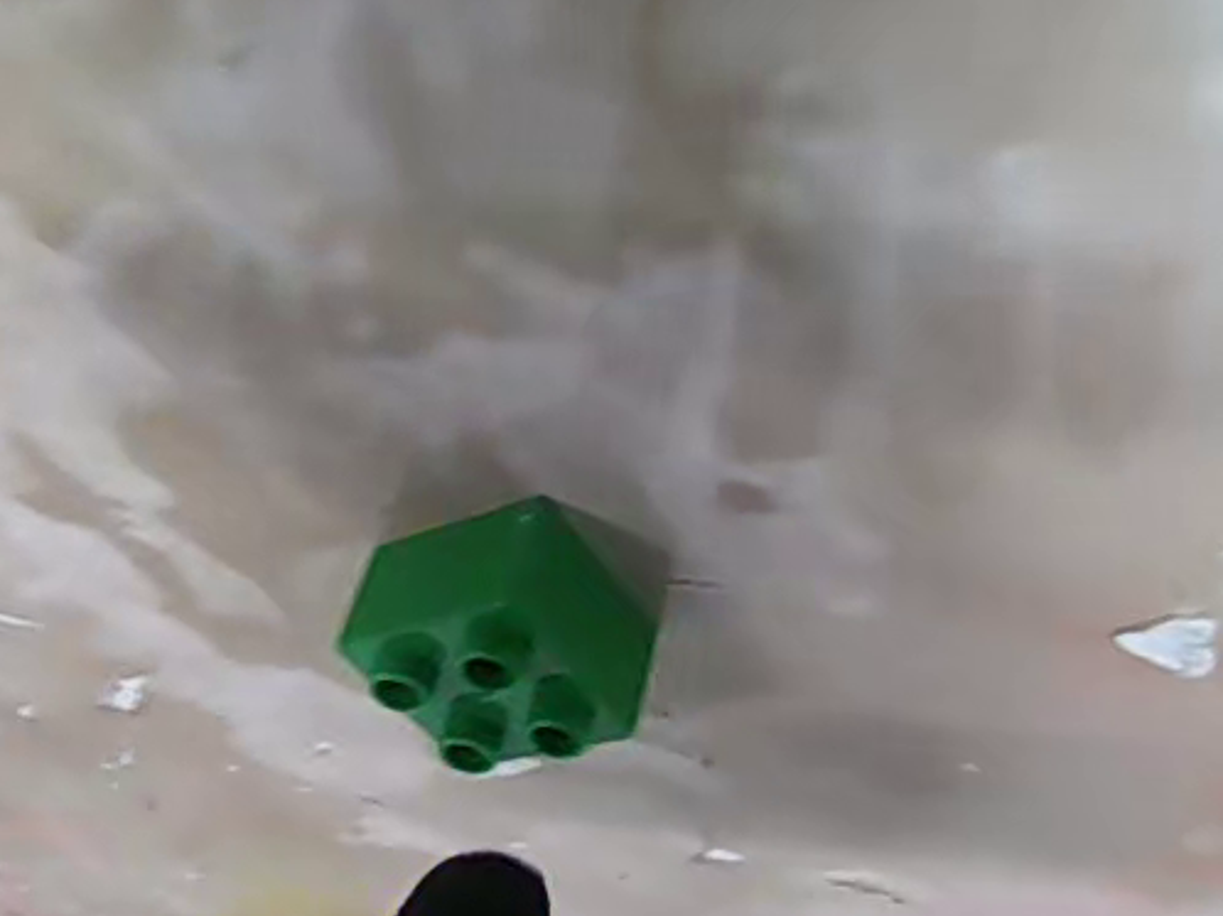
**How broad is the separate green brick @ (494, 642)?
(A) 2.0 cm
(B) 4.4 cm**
(B)

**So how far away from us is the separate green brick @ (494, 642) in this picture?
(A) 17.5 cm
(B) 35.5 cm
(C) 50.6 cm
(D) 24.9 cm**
(A)

